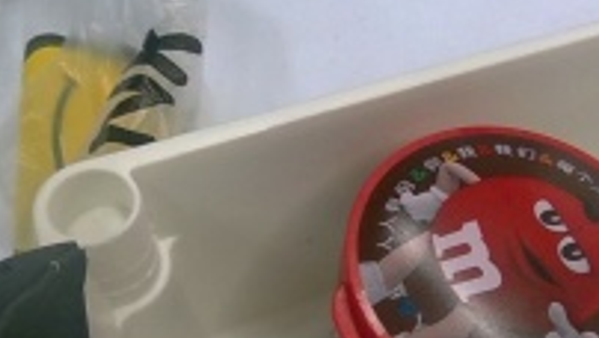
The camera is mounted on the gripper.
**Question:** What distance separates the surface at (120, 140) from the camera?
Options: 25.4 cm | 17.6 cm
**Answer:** 17.6 cm

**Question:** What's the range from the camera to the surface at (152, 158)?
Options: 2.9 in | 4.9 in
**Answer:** 4.9 in

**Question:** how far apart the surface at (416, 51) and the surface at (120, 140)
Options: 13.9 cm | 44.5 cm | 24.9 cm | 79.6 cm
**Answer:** 13.9 cm

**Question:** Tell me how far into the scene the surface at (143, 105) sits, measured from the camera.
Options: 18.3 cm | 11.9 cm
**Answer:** 18.3 cm

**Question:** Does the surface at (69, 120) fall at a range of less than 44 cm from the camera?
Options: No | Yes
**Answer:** Yes

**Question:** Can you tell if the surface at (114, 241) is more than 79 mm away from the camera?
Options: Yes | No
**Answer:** Yes

